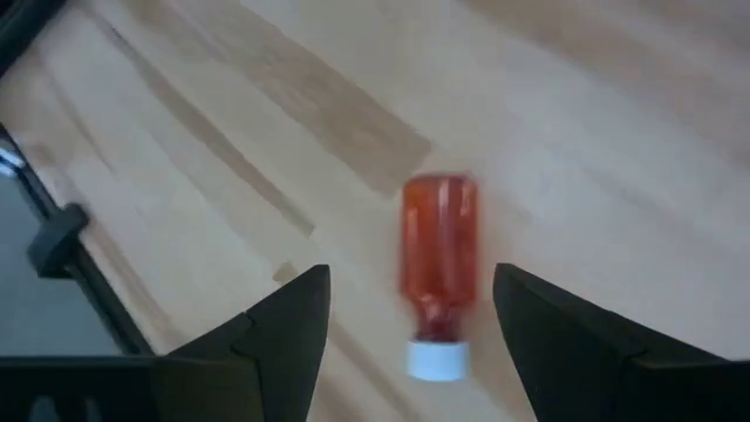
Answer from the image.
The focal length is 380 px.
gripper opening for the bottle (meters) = 0.039
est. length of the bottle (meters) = 0.105
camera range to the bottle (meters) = 0.203
